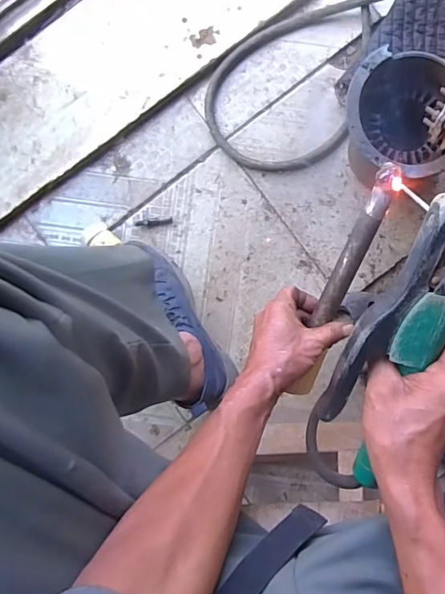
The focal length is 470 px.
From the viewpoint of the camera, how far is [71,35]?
716 mm

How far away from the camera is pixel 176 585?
0.329 m

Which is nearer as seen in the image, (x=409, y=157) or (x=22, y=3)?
(x=409, y=157)

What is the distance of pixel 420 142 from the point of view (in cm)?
51.0

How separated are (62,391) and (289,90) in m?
0.527

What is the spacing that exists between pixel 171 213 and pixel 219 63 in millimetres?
225

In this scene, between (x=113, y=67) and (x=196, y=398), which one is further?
(x=113, y=67)

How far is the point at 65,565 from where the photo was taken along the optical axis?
1.086ft

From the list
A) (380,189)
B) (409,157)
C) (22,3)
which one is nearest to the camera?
(380,189)

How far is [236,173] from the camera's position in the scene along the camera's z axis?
0.688 metres

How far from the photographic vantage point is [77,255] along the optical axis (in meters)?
0.501

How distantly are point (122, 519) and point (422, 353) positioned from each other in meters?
0.248

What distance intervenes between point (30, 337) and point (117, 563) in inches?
6.18

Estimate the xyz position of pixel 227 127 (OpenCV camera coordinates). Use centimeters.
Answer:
(1.8, -24.7, 68.4)

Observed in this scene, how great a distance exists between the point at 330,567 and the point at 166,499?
13.2 cm

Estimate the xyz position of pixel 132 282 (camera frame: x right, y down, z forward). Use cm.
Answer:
(-8.5, -1.8, 54.1)

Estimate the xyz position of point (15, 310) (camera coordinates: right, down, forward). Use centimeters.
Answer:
(-11.6, 0.7, 31.9)

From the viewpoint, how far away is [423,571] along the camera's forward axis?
302mm

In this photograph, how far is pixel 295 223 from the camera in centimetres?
67.5

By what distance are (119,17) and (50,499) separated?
0.647 m

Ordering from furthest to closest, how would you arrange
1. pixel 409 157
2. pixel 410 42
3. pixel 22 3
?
1. pixel 22 3
2. pixel 410 42
3. pixel 409 157

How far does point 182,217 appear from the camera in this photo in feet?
2.327
